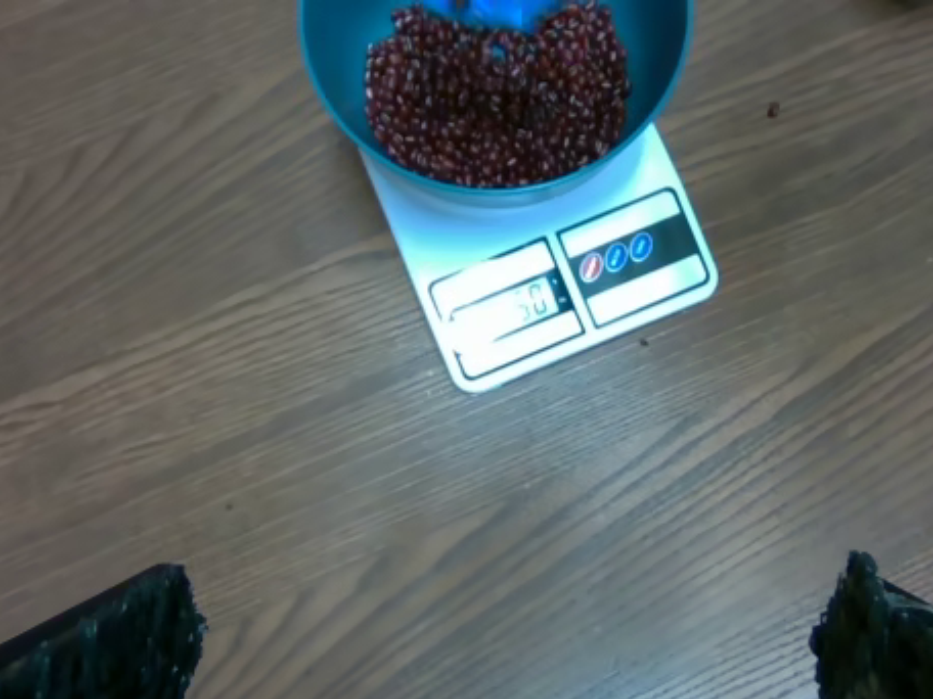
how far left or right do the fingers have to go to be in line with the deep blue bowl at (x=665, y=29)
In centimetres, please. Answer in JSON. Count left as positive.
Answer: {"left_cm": -6.6}
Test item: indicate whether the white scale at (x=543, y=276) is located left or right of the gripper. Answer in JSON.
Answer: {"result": "right"}
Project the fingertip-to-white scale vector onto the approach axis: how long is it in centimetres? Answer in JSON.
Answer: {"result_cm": 26.8}
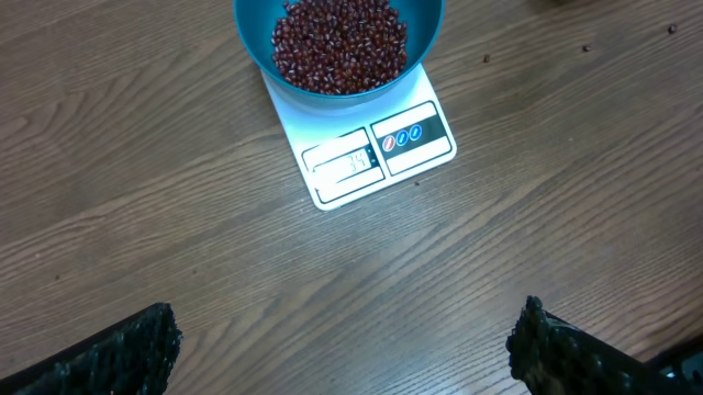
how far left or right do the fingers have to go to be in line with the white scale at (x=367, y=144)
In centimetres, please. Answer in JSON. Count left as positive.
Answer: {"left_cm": -1.5}
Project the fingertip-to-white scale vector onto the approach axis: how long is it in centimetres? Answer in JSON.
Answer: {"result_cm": 27.0}
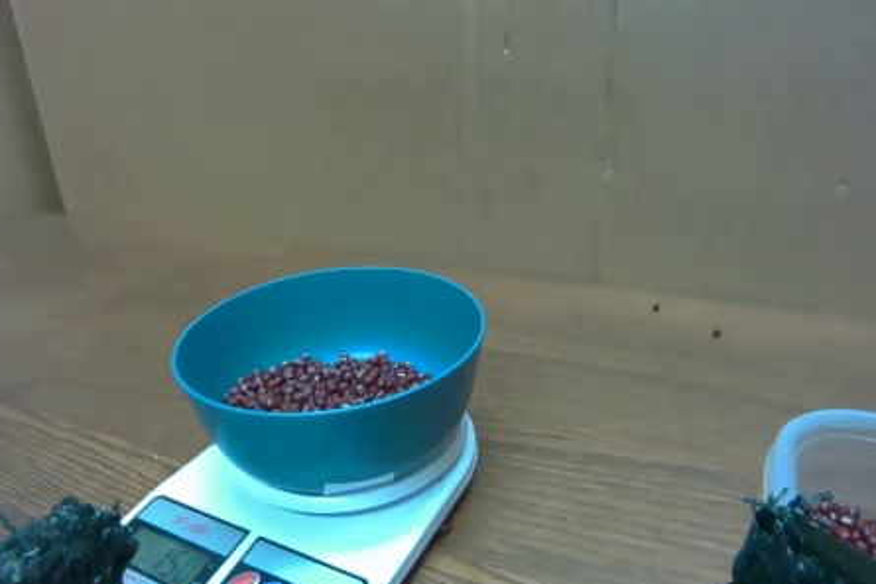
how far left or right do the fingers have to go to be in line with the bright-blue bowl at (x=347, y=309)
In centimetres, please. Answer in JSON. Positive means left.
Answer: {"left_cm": 6.1}
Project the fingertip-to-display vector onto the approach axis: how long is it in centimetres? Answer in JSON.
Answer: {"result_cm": 16.2}
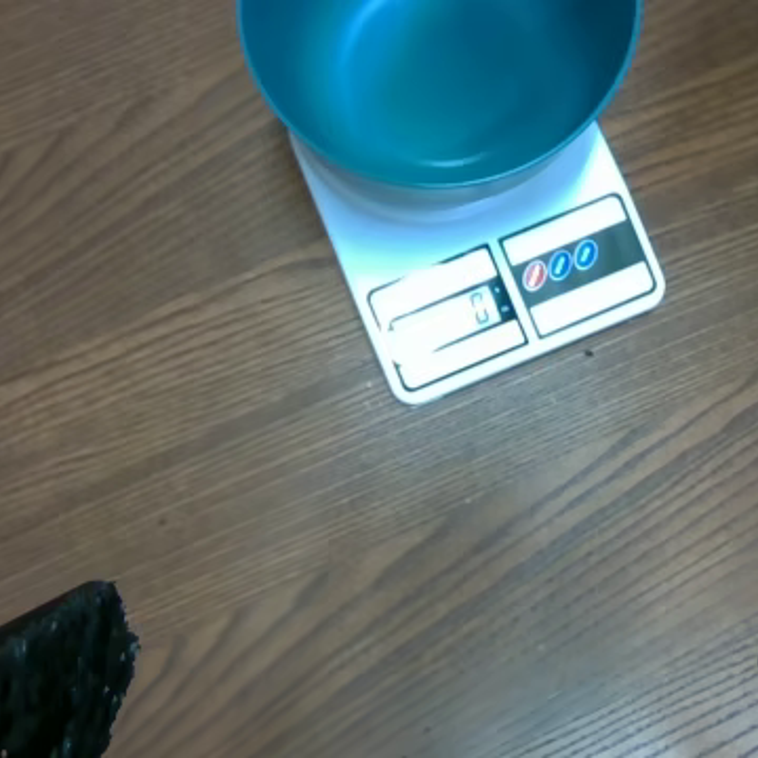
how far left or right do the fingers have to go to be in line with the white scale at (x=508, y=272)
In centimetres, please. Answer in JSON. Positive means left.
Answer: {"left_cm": -2.2}
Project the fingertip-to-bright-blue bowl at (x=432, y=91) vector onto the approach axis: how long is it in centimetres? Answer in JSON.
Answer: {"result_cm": 30.1}
